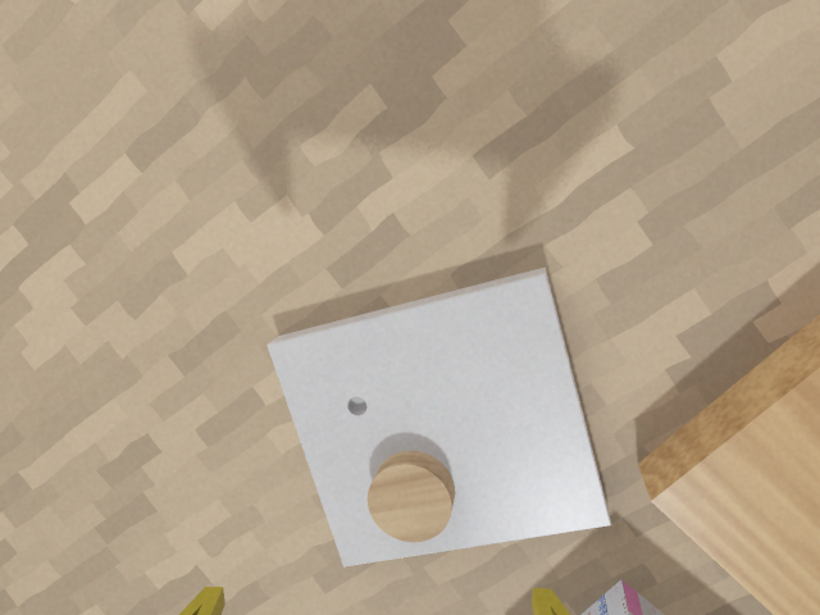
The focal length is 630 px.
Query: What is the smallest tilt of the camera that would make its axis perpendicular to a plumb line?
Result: 73°.
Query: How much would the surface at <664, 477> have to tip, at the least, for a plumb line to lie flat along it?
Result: 0°.
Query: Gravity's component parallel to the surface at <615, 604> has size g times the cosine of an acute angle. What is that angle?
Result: 0°.
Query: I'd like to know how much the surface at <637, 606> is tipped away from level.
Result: 90°.
